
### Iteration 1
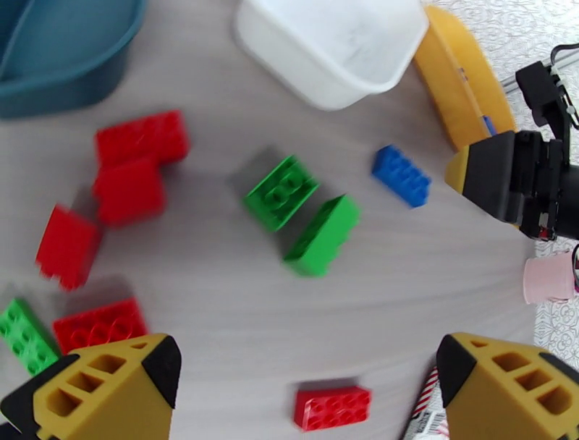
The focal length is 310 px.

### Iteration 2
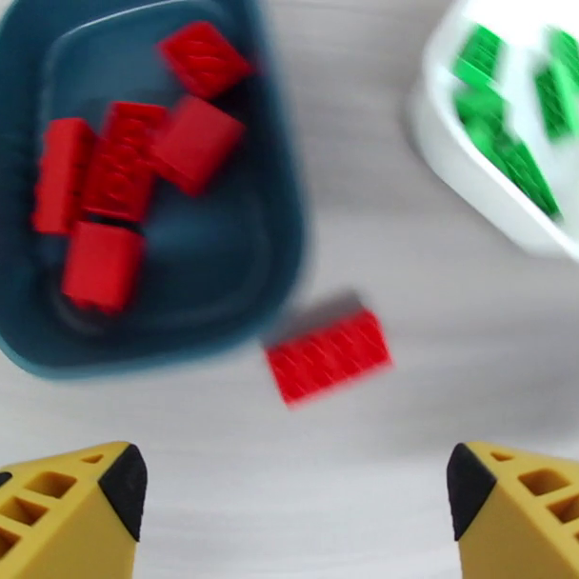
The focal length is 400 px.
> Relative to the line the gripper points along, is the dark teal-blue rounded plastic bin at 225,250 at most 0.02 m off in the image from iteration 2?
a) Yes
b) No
b
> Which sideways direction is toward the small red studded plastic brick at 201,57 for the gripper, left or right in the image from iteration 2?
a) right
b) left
b
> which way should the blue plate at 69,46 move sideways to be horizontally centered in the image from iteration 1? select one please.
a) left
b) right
b
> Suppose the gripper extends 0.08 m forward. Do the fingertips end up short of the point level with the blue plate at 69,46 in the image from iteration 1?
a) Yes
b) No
a
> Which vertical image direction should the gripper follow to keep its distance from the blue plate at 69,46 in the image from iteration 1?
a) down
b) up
a
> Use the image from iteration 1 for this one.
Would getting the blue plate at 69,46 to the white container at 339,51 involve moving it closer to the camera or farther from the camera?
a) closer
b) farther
b
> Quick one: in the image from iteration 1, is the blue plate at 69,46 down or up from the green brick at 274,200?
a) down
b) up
b
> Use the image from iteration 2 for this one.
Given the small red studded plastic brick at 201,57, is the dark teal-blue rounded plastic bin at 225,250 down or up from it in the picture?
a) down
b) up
a
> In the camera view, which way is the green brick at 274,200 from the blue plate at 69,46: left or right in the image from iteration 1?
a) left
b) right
b
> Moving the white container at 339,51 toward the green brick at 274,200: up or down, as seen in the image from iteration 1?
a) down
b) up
a
